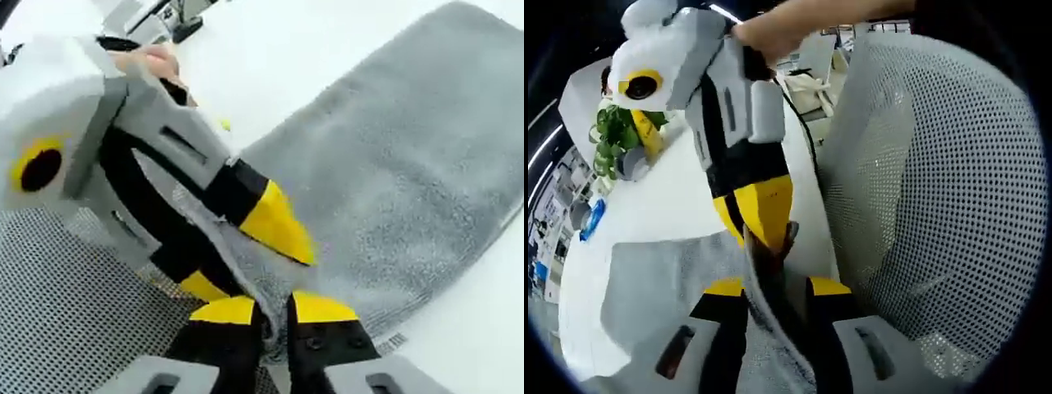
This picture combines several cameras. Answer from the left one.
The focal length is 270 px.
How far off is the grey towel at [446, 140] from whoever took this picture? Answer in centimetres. 15.7 centimetres.
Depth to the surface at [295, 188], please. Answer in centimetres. 20.2 centimetres.
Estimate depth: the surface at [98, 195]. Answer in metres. 0.137 metres.
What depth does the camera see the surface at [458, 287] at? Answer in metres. 0.120 metres.
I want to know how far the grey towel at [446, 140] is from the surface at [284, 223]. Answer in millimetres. 128 millimetres.
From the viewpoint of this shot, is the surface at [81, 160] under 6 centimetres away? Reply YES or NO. NO.
